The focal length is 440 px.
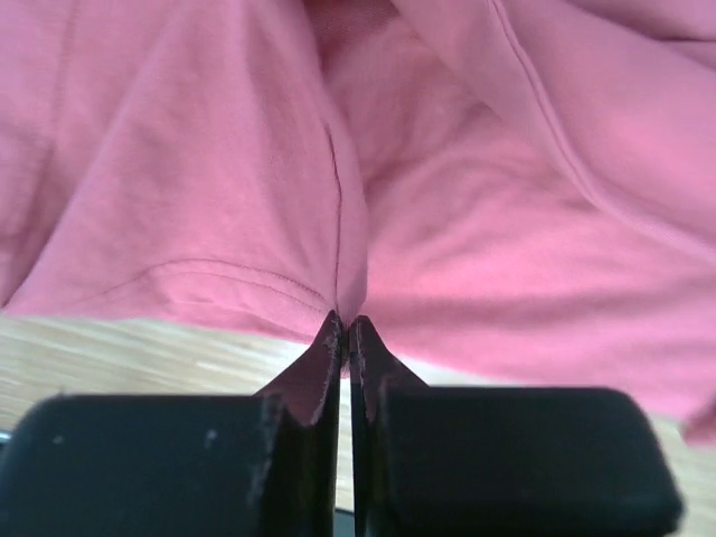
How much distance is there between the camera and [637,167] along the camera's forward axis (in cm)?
14.9

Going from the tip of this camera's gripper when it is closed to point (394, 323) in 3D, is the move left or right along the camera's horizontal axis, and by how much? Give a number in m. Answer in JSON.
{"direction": "right", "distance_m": 0.020}

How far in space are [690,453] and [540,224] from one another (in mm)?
174

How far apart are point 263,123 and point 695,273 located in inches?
7.19

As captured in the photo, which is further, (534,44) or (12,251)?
(12,251)

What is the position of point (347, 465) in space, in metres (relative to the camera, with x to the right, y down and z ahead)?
(-0.007, 0.124, 0.278)

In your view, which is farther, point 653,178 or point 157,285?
point 157,285

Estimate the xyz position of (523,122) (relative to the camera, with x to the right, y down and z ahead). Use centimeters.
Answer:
(5.2, -4.8, 14.0)

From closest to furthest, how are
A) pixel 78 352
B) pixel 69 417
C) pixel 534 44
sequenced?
pixel 69 417, pixel 534 44, pixel 78 352

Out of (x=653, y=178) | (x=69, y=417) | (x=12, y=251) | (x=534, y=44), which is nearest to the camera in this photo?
(x=69, y=417)

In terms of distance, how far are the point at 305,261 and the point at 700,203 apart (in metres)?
0.146

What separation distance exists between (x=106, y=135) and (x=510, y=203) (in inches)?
6.03

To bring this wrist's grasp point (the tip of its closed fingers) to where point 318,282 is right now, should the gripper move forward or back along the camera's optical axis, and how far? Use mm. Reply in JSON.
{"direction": "forward", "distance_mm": 25}

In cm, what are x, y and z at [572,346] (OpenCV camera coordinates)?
(10.2, 3.6, 20.9)

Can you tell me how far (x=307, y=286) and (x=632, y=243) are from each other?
0.434ft

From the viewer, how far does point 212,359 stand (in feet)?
0.765

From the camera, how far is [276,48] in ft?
0.443

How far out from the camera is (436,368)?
224 millimetres

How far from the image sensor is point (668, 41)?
0.433 feet

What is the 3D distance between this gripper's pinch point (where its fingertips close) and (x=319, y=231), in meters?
0.041

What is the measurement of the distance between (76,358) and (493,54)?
9.95 inches

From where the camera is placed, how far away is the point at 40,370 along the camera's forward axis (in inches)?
9.81

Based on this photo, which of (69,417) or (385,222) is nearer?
(69,417)

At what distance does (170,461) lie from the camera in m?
0.031

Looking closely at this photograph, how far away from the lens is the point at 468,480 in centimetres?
3.0

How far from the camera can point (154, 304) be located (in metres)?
0.196

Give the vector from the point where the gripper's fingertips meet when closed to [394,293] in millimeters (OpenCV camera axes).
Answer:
(19, -8, 49)
